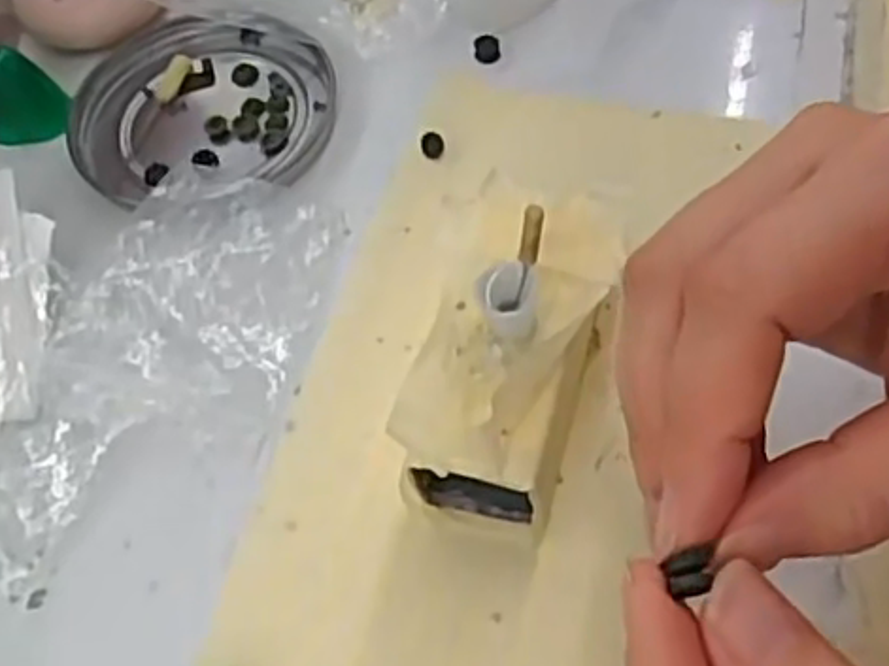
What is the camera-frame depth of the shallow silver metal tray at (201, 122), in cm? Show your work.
Edges: (68, 126), (338, 87)
True size across the view ≈ 8.5 cm
Apparent size = sqrt((338 - 68)^2 + (126 - 87)^2) = 273 px
Focal length ≈ 1070 px
Depth = focal length * true size / apparent size = 1070 * 8.5 / 273 = 33.3 cm
